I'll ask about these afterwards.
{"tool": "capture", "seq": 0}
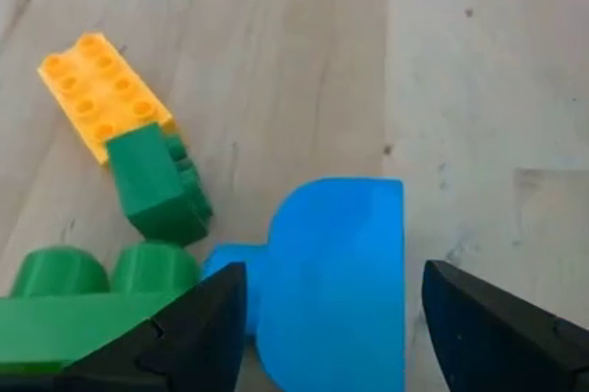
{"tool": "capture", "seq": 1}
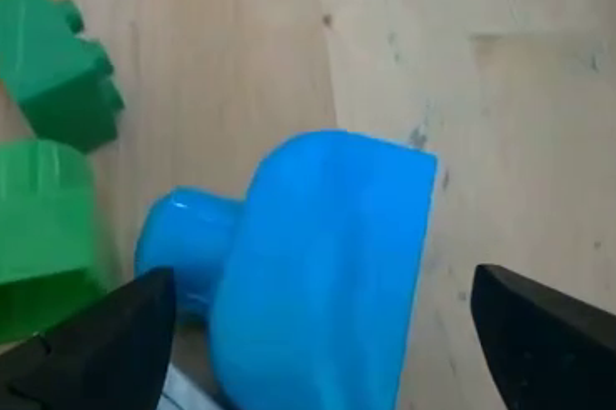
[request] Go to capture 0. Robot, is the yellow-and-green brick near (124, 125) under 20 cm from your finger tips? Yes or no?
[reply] Yes
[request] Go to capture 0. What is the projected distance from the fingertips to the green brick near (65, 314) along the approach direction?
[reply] 0.7 cm
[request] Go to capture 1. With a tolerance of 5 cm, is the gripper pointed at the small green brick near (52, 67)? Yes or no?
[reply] No
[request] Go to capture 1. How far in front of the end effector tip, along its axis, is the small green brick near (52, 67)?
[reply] 2.8 cm
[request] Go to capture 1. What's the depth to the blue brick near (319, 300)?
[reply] 10.2 cm
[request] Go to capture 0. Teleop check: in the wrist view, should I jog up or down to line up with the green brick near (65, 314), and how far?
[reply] Down 1.6 cm
